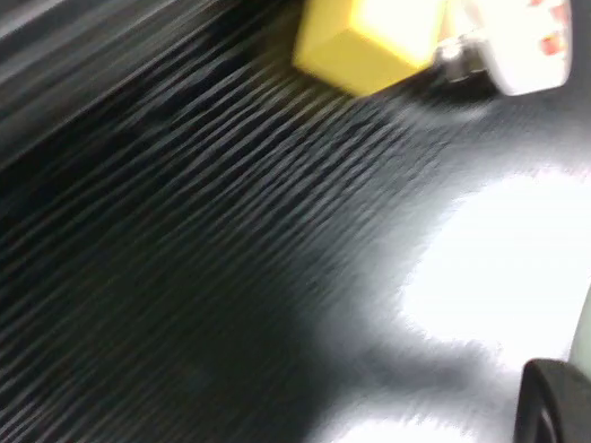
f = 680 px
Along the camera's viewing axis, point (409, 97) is 13 in out.
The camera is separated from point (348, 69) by 11 in.
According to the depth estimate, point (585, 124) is 15 in from the camera.
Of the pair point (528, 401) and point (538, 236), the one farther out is point (538, 236).
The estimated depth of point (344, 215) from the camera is 11 in.
